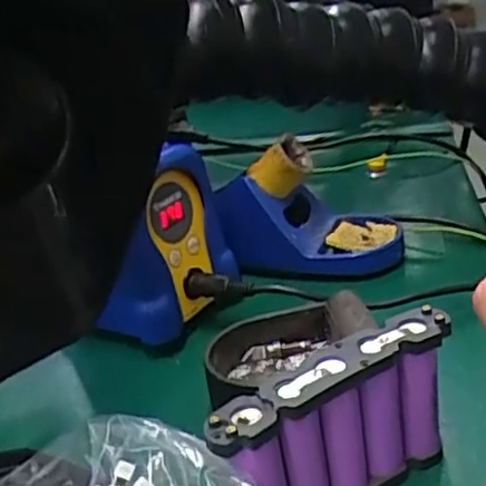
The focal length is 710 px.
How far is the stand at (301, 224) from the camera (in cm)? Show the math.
Opposite edges: (223, 229), (402, 229)
Actual size ≈ 13.3 cm
Apparent size = 402 - 223 = 179 px
Distance = focal length * actual size / apparent size = 710 * 13.3 / 179 = 52.8 cm
